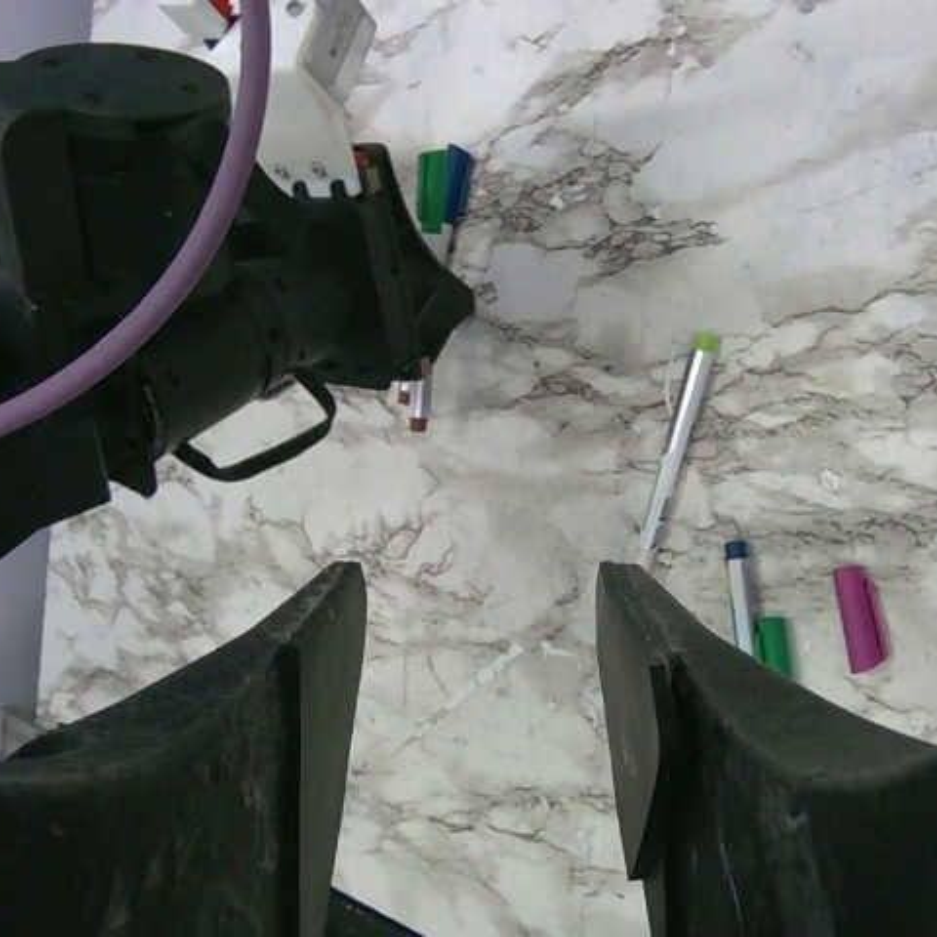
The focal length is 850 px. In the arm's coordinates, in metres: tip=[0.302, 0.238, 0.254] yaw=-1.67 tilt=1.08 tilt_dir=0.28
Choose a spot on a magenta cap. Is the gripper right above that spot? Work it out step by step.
Magenta cap: pixel (857, 594)
Spot straight below the gripper: (833, 556)
Error right in the image ≈ 0.011 m
Error up in the image ≈ -0.015 m
Image right, in the arm's axes = (cos(yaw), sin(yaw)) = (cos(-1.67), sin(-1.67)) = (-0.099, -0.995)
Image up, in the arm's axes = (-sin(yaw), cos(yaw)) = (0.995, -0.099)
Move = error right × image right + error up × image up = 0.011 × (-0.099, -0.995) + (-0.015) × (0.995, -0.099) = (-0.016, -0.009) m
Goal = tip + move = (0.302, 0.238) + (-0.016, -0.009) = (0.286, 0.229) m
Distance to move = √((-0.016)² + (-0.009)²) = 0.018 m
Lined up (within 0.02 m)? 0.018 < 0.02, so yes
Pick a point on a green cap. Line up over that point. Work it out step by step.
Green cap: pixel (772, 639)
Spot straight below the gripper: (833, 556)
Error right in the image ≈ -0.025 m
Error up in the image ≈ -0.035 m
Image right, in the arm's axes = (cos(yaw), sin(yaw)) = (cos(-1.67), sin(-1.67)) = (-0.099, -0.995)
Image up, in the arm's axes = (-sin(yaw), cos(yaw)) = (0.995, -0.099)
Move = error right × image right + error up × image up = -0.025 × (-0.099, -0.995) + (-0.035) × (0.995, -0.099) = (-0.032, 0.028) m
Goal = tip + move = (0.302, 0.238) + (-0.032, 0.028) = (0.270, 0.266) m
Distance to move = √((-0.032)² + 0.028²) = 0.043 m
Lined up to begin with (within 0.02 m)? 0.043 ≥ 0.02, so no
